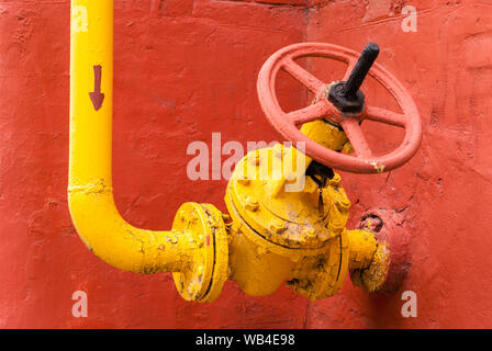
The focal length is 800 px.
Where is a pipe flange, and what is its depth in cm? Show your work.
Location: (204, 253)
Opposite edges: (201, 204), (203, 302)
Size in the image = √((203 - 201)² + (302 - 204)²) = 98 px
Physical size ≈ 14.7 cm
Depth = focal length · physical size / size in the image = 800 · 14.7 / 98 = 120.0 cm
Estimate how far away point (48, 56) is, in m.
1.414
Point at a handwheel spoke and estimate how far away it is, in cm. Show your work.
Location: (384, 116)
Opposite edges: (366, 112), (405, 122)
Size in the image = √((405 - 366)² + (122 - 112)²) = 40 px
Physical size ≈ 5.9 cm
Depth = focal length · physical size / size in the image = 800 · 5.9 / 40 = 118.0 cm
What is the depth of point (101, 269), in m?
1.471
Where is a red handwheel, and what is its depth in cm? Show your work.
Location: (340, 106)
Opposite edges: (264, 65), (417, 148)
Size in the image = √((417 - 264)² + (148 - 65)²) = 174 px
Physical size ≈ 24.5 cm
Depth = focal length · physical size / size in the image = 800 · 24.5 / 174 = 112.6 cm
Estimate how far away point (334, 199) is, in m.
1.236
